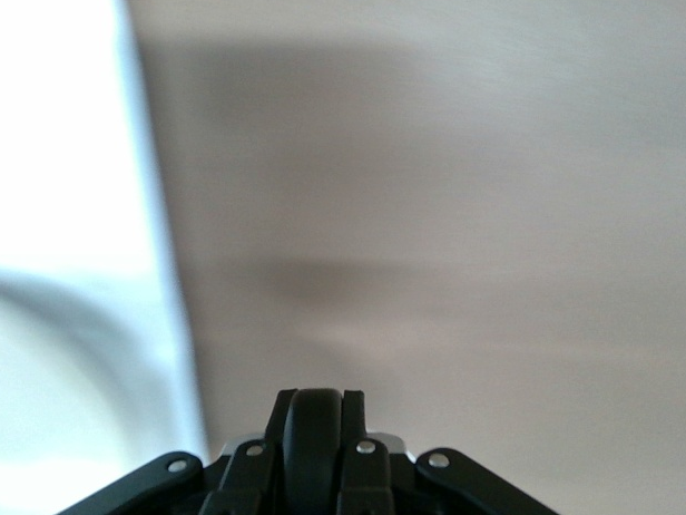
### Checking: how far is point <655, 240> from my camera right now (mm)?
210

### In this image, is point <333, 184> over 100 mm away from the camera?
Yep

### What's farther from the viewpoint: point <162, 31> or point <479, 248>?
point <479, 248>

